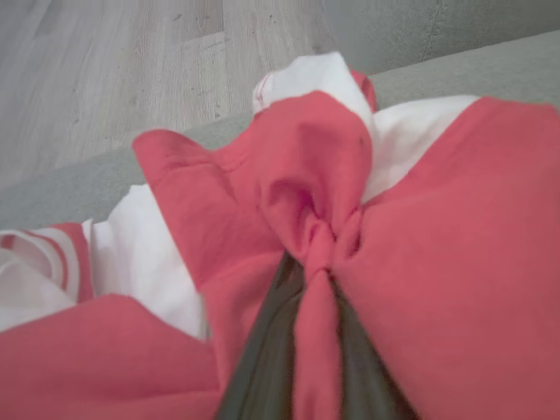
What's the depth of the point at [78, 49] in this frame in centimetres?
96.0

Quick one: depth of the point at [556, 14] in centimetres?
24.3

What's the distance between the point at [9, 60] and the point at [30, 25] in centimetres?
19.3

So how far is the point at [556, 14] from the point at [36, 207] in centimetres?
46.5

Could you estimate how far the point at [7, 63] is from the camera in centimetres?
101.6

